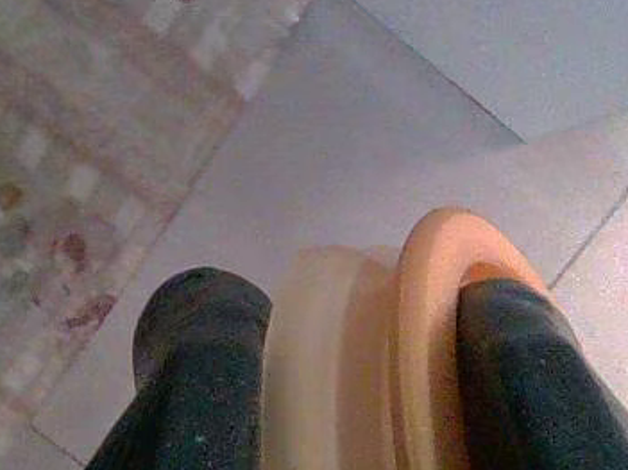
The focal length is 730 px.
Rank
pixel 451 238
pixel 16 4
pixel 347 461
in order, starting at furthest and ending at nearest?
pixel 16 4, pixel 451 238, pixel 347 461

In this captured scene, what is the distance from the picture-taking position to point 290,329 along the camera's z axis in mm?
82

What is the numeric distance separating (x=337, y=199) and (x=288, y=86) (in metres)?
0.112

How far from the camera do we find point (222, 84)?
663 mm

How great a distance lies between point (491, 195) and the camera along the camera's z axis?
68.0 cm

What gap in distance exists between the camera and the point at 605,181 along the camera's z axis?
2.254 feet

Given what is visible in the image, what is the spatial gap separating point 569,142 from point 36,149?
1.616 feet

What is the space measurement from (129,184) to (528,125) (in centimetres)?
36.1

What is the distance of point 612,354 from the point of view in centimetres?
68.7

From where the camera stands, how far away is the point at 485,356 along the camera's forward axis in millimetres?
72

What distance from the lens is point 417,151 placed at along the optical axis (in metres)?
0.675

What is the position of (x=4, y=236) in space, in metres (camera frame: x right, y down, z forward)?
(-0.282, 0.002, 0.655)

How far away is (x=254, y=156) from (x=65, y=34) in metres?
0.201

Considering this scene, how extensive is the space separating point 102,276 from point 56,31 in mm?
224

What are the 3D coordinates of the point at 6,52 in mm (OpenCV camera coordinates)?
(-276, -164, 651)

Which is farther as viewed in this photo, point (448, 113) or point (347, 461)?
point (448, 113)

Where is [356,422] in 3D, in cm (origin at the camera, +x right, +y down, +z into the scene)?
(0.4, 1.9, 7.1)

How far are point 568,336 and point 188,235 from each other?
0.607 meters

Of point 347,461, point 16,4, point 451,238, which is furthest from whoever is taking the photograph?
point 16,4

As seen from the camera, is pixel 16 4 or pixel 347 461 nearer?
pixel 347 461

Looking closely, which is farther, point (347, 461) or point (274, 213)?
point (274, 213)

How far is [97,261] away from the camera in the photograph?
66.1cm

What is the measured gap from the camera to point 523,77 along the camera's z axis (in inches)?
22.18
